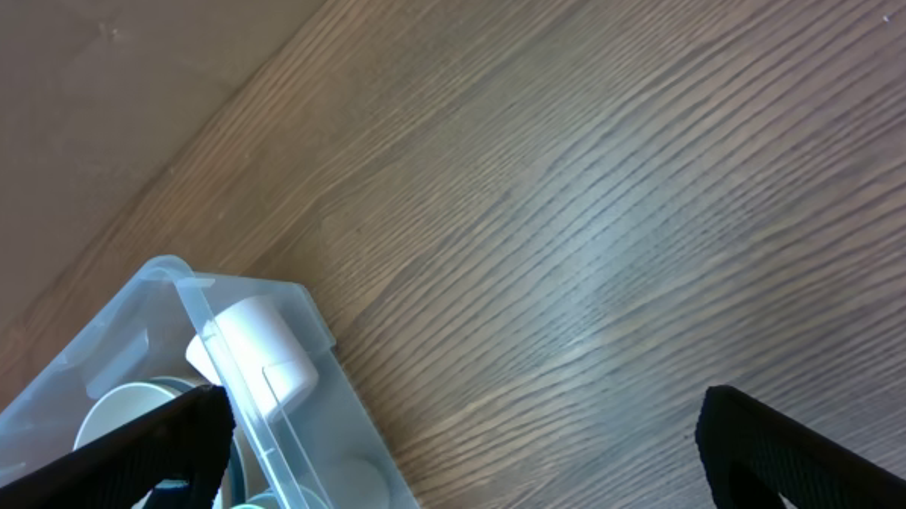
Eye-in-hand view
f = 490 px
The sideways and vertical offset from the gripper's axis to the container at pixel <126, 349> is 26 cm left and 17 cm down.
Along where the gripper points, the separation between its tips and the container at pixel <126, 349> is 24 cm.
